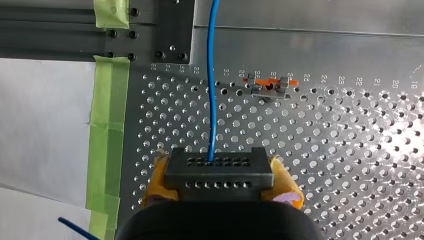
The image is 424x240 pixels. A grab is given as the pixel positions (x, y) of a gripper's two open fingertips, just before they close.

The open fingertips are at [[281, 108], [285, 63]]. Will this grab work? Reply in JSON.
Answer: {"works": true}

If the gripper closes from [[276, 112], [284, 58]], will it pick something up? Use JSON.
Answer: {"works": true}

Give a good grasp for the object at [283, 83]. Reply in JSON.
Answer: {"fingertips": [[272, 103], [278, 66]]}

